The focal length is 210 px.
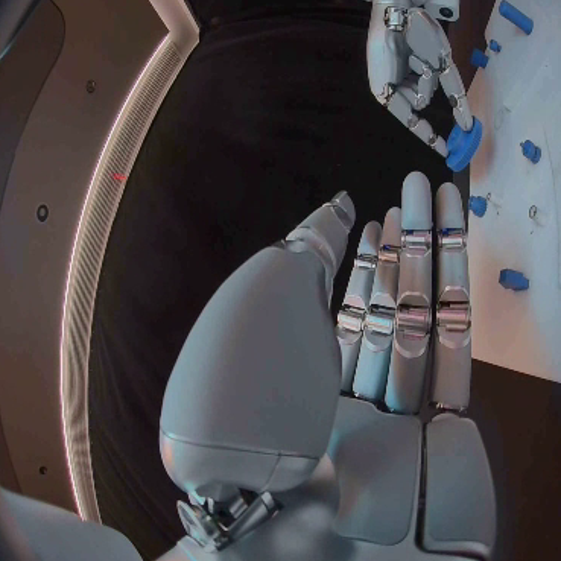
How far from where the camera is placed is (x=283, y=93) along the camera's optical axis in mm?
700

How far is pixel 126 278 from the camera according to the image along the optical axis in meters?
0.877

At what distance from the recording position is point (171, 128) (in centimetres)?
95.6

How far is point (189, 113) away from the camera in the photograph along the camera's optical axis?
0.915m

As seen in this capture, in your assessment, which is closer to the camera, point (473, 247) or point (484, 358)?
point (484, 358)

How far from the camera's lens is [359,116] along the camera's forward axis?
574 mm

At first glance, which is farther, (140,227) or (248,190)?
(140,227)

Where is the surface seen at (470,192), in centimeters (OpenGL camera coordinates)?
(27.3, 10.5, -20.7)

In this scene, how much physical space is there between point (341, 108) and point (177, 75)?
51.67 inches

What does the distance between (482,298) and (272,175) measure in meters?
0.628

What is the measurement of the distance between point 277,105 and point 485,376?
2.863ft

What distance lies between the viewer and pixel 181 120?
3.047 feet

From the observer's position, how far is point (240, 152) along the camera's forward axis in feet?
2.353

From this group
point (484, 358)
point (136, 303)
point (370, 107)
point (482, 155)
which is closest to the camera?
point (484, 358)

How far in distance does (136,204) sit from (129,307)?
43.9cm

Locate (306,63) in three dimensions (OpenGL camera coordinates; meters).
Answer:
(0.082, 0.746, -0.694)

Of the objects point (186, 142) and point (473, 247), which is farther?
point (186, 142)

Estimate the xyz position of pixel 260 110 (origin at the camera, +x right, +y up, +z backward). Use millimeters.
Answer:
(-95, 542, -724)

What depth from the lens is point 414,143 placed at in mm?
517

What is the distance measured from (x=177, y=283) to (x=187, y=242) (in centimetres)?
12.8

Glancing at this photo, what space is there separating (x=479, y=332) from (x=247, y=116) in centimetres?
90.4

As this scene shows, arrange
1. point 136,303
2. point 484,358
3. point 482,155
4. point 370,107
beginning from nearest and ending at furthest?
point 484,358 → point 482,155 → point 370,107 → point 136,303

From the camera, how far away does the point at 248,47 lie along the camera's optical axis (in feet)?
2.834
